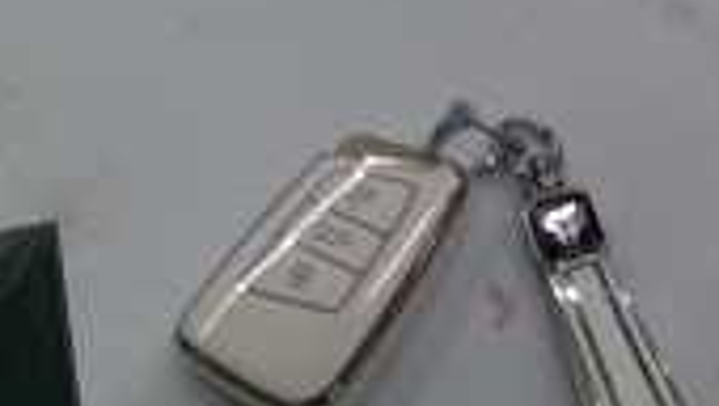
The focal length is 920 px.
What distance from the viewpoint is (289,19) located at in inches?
9.70

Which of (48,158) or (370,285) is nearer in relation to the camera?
(370,285)

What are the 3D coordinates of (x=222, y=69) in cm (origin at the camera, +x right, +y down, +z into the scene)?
(-3.5, -3.5, 24.2)

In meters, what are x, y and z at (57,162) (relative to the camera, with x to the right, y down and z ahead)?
(-0.075, -0.010, 0.235)

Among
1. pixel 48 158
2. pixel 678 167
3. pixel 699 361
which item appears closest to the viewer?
pixel 699 361

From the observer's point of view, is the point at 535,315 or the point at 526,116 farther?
the point at 526,116

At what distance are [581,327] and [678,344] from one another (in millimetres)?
22

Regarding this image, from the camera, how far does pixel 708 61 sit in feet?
0.732

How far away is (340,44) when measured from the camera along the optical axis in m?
0.240

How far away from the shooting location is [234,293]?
0.194m

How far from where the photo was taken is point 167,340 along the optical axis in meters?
0.209

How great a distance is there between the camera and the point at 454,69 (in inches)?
9.15

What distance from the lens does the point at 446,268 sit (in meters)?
0.208

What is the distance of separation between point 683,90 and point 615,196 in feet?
0.113

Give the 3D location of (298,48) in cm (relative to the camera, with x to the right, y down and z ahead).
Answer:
(-1.5, -4.0, 24.2)

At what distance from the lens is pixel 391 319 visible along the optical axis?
189mm

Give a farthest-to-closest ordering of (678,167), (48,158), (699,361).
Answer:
(48,158) > (678,167) > (699,361)

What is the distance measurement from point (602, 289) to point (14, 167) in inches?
5.80

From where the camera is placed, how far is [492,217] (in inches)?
8.35

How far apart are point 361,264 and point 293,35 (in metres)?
0.078

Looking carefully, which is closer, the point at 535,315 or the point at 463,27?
the point at 535,315

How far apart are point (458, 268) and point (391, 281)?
0.075ft

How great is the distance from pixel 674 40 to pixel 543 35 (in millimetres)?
33
